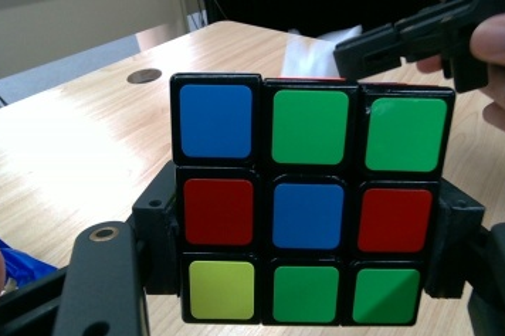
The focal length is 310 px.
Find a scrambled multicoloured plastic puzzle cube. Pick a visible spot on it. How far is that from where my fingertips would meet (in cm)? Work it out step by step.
Where the fingertips would meet: pixel (286, 175), depth ≈ 11.2 cm
Scrambled multicoloured plastic puzzle cube: pixel (308, 156), depth ≈ 7.1 cm
Forward = object depth − fingertip depth = 7.1 − 11.2 = -4.1 cm
Right of the fingertips ≈ 0.2 cm
Down from the fingertips ≈ -0.5 cm
Total distance = √(forward² + right² + down²) = √((-4.1)² + 0.2² + (-0.5)²) = 4.1 cm
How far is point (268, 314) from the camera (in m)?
0.081
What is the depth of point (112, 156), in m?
0.304
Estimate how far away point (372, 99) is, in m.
0.068
